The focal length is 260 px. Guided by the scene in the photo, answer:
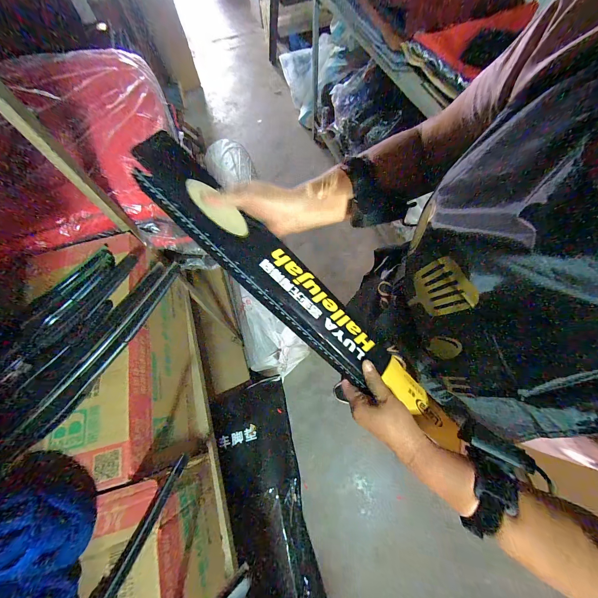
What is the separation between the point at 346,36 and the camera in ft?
4.25

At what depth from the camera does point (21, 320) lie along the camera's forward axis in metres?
0.39

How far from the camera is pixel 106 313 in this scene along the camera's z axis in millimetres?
404

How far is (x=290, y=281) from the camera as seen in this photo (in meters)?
0.33

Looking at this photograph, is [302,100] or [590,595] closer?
[590,595]

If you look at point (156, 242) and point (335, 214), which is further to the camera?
point (156, 242)

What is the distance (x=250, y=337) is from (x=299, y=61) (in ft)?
6.01

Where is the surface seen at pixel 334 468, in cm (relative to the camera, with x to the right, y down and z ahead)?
(14.6, 69.2, 104.8)

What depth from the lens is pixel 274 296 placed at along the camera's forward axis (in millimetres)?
333

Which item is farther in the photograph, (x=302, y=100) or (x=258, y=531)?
(x=302, y=100)

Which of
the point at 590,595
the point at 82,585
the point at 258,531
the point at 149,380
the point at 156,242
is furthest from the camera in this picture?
the point at 258,531

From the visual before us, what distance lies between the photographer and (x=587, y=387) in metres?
0.16

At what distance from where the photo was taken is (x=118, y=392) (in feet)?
1.18

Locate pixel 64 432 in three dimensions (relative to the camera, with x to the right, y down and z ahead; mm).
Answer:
(-308, 175, 336)

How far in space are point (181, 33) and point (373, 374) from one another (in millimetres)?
2742

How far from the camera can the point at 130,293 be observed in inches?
16.33

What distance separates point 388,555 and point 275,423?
67.5 centimetres

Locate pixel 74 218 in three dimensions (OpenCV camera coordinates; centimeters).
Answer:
(-39.3, -14.1, 44.8)

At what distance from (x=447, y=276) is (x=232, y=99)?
7.957 feet

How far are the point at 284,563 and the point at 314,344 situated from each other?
0.90 meters

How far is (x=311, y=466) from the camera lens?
1.04 meters

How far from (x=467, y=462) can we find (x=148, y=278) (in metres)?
0.51

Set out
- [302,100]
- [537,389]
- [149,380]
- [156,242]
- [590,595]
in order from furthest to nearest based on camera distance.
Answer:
1. [302,100]
2. [156,242]
3. [149,380]
4. [590,595]
5. [537,389]
